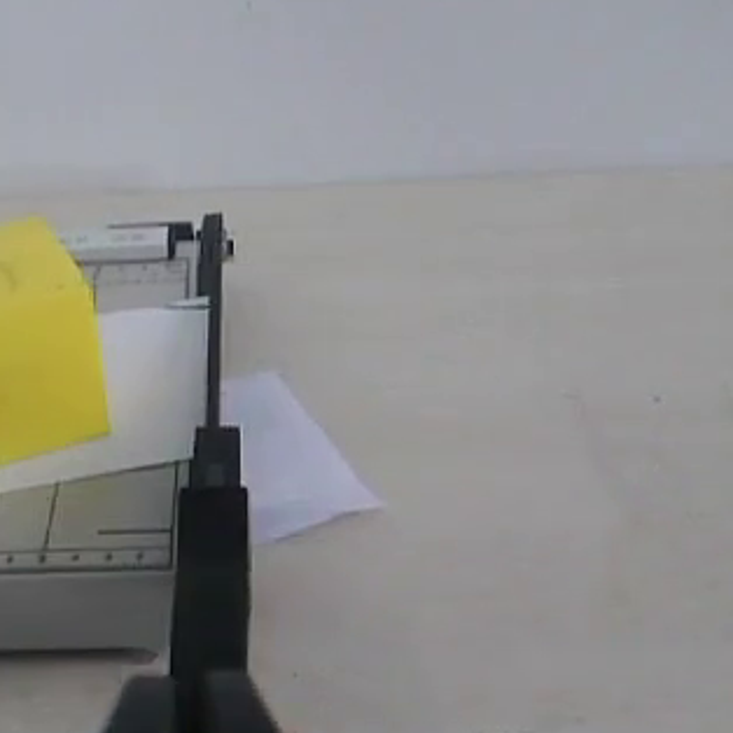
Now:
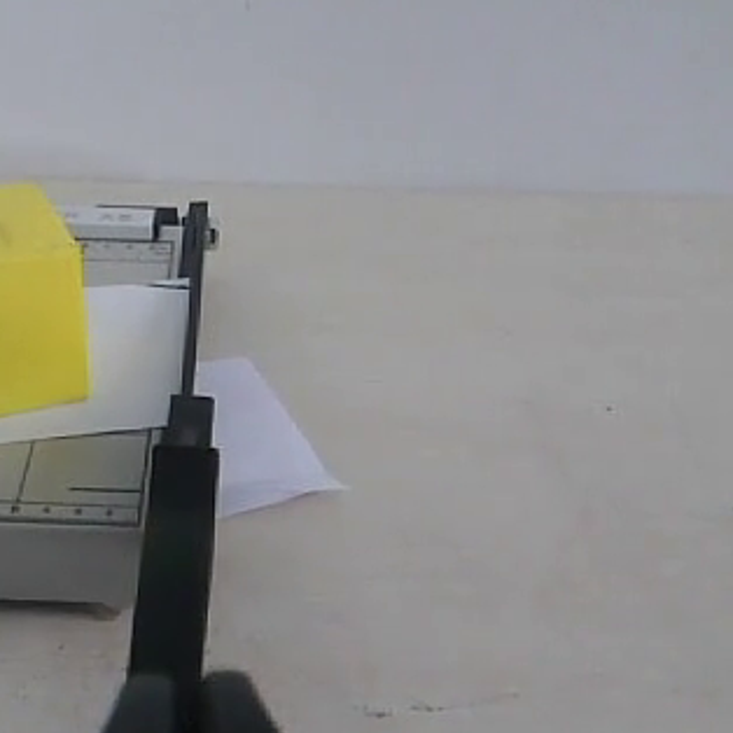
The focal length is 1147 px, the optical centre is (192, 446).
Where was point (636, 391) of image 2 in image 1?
[680, 379]
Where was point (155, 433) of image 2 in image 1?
[182, 466]
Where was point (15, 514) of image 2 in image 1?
[42, 564]
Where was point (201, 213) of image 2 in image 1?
[217, 225]
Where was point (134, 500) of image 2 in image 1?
[164, 541]
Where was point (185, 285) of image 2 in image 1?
[204, 305]
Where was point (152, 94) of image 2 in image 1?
[159, 105]
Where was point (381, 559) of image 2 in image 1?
[425, 579]
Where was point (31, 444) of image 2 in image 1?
[55, 487]
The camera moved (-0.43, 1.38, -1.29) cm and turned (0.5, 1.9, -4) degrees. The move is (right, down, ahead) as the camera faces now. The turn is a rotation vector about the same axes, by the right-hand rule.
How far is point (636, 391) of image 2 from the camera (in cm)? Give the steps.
In image 1: (680, 379)
Lens distortion: small
Without the rotation = (680, 379) rotated by (-0.5, -1.9, 4) degrees = (639, 422)
Shift in y = 422 - 391 = 31 px
Pixels from centre = 422 - 446 = -24 px
Depth = (focal length · move down - pixels from centre · move ahead) / shift = (1147 · 1.38 - (-24) · (-1.29)) / 31 = (1582.86 - 30.96) / 31 = 1551.9 / 31 = 50.1 cm
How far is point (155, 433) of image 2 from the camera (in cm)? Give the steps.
In image 1: (182, 466)
Lens distortion: small
Without the rotation = (182, 466) rotated by (-0.5, -1.9, 4) degrees = (142, 474)
Shift in y = 474 - 433 = 41 px
Pixels from centre = 474 - 446 = 28 px
Depth = (focal length · move down - pixels from centre · move ahead) / shift = (1147 · 1.38 - 28 · (-1.29)) / 41 = (1582.86 - (-36.12)) / 41 = 1618.98 / 41 = 39.5 cm
